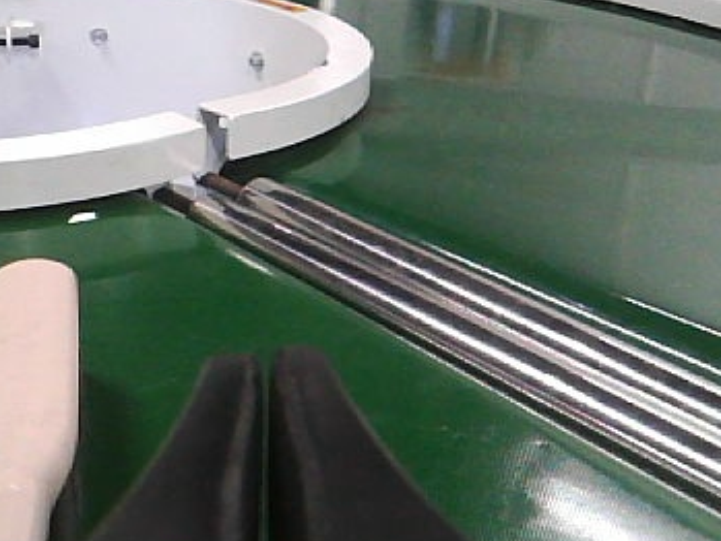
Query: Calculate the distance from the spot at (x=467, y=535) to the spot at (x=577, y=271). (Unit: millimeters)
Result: 249mm
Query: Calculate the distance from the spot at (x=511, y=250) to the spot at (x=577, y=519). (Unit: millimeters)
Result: 243mm
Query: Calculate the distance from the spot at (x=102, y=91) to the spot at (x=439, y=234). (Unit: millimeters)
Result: 601mm
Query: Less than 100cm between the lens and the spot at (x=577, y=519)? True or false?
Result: true
